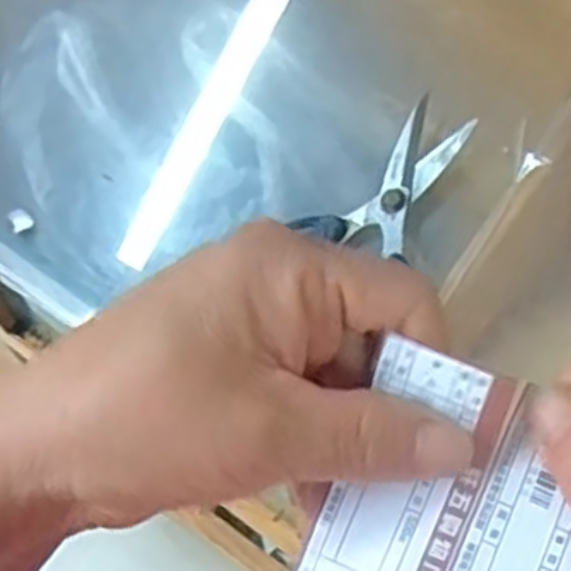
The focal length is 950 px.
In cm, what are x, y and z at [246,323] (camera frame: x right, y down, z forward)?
(-0.9, 0.9, 22.6)

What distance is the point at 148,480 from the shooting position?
0.729 ft

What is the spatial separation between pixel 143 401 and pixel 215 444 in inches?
0.76

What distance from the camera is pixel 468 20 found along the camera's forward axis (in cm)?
61.4

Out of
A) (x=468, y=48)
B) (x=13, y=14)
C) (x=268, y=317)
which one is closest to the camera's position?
(x=268, y=317)

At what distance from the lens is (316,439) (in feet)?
0.735

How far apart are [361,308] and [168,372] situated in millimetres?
51

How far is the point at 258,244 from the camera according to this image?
23.3 centimetres

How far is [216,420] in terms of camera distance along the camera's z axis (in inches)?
8.62

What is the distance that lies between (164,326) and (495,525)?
97 mm

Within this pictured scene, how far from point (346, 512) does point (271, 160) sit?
1.335 ft

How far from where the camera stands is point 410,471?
0.232 meters

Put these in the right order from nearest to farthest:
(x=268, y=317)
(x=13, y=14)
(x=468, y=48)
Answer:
1. (x=268, y=317)
2. (x=468, y=48)
3. (x=13, y=14)

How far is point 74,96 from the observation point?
0.675 m

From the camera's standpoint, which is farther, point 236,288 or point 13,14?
point 13,14

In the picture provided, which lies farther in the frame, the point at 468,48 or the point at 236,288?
the point at 468,48

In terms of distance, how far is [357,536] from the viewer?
0.790 feet

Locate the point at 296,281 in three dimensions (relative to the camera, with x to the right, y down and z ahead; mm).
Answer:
(3, -1, 230)

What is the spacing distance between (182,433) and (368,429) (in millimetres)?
44

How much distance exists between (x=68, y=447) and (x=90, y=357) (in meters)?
0.021

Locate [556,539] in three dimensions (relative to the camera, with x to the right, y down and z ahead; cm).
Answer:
(7.0, 6.5, 23.4)

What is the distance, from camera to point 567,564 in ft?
0.760
